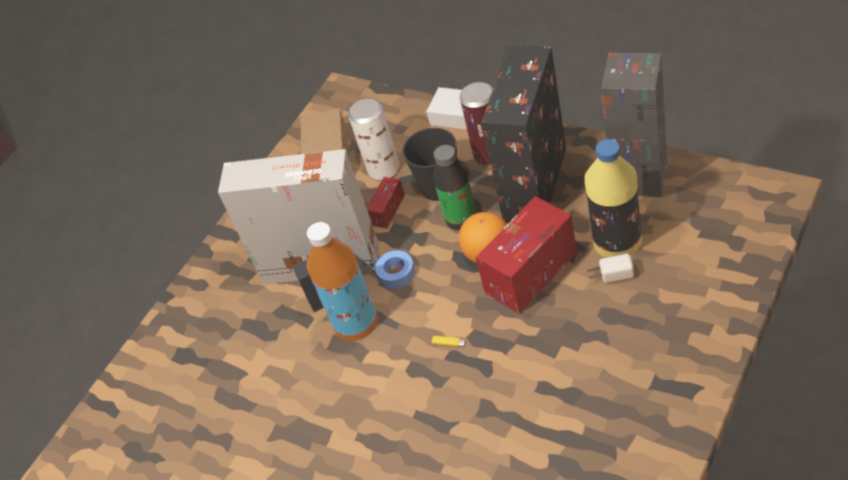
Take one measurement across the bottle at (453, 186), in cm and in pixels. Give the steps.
Physical size ~ 4.8 cm
Edge pixels: (437, 191), (469, 183)
Size in pixels = sqrt((469 - 437)**2 + (191 - 183)**2) = 33 px
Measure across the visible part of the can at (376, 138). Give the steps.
Physical size ~ 4.9 cm
Edge pixels: (358, 144), (389, 134)
Size in pixels = sqrt((389 - 358)**2 + (144 - 134)**2) = 33 px
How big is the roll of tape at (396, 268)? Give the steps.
Physical size ~ 5.4 cm
Edge pixels: (377, 275), (412, 263)
Size in pixels = sqrt((412 - 377)**2 + (275 - 263)**2) = 37 px
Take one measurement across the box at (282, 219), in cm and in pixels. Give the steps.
Physical size ~ 18.8 cm
Edge pixels: (234, 225), (366, 210)
Size in pixels = sqrt((366 - 234)**2 + (225 - 210)**2) = 133 px
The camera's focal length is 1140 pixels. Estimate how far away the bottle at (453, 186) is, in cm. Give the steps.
Depth = focal length * physical size / size in pixels = 1140 * 4.8 / 33 = 165.8 cm
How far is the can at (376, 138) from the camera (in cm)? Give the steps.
Depth = focal length * physical size / size in pixels = 1140 * 4.9 / 33 = 169.3 cm
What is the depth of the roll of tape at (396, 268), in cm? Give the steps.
Depth = focal length * physical size / size in pixels = 1140 * 5.4 / 37 = 166.4 cm
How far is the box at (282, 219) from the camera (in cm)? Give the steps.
Depth = focal length * physical size / size in pixels = 1140 * 18.8 / 133 = 161.1 cm
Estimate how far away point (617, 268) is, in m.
1.570
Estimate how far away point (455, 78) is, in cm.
293.8
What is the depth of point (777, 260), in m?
1.559
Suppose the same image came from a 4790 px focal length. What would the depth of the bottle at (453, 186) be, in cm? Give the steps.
Depth = focal length * physical size / size in pixels = 4790 * 4.8 / 33 = 696.7 cm
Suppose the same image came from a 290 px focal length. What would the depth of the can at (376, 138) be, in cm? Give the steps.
Depth = focal length * physical size / size in pixels = 290 * 4.9 / 33 = 43.1 cm
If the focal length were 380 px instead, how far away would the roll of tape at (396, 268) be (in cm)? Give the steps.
Depth = focal length * physical size / size in pixels = 380 * 5.4 / 37 = 55.5 cm
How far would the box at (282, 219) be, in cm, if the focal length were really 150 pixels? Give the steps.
Depth = focal length * physical size / size in pixels = 150 * 18.8 / 133 = 21.2 cm
